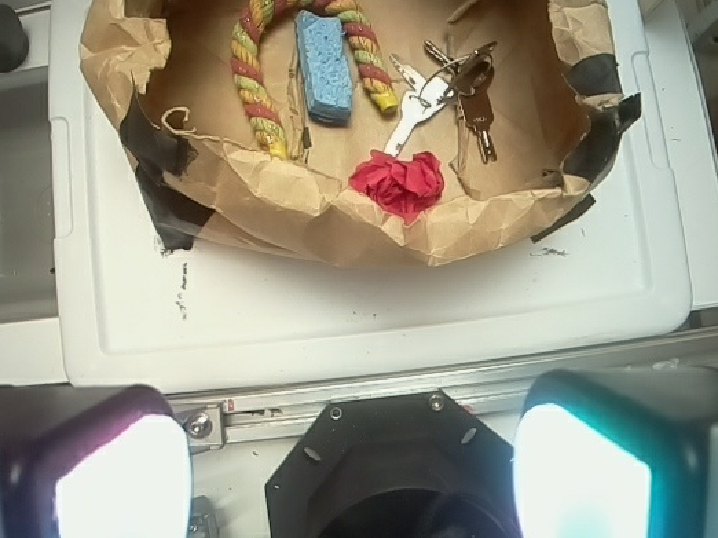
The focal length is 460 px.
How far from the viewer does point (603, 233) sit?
29.8 cm

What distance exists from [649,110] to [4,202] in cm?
45.7

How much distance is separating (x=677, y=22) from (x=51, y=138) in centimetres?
45.2

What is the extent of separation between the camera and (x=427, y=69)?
0.299 m

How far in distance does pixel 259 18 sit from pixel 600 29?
0.196 meters

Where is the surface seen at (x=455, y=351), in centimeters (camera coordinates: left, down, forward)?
(-6.1, 5.2, 29.2)

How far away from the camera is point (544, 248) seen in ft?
0.972

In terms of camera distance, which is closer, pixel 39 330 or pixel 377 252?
pixel 377 252

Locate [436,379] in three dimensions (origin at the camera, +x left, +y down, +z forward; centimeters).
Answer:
(-4.9, 6.9, 29.0)

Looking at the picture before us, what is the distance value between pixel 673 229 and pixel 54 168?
42.0 cm

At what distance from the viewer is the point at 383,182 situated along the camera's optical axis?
0.259m

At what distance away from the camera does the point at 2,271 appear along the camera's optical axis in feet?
0.969

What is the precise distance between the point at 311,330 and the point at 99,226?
15.7 centimetres

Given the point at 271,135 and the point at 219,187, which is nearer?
the point at 219,187

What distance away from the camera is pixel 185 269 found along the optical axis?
11.38 inches

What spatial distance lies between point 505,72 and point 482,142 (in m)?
0.052

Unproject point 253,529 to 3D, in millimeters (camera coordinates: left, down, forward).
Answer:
(66, 165, 283)

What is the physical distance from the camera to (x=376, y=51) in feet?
0.945

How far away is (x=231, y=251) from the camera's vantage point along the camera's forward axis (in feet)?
0.951

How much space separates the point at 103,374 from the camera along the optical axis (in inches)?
11.22

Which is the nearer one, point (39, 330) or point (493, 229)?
point (493, 229)
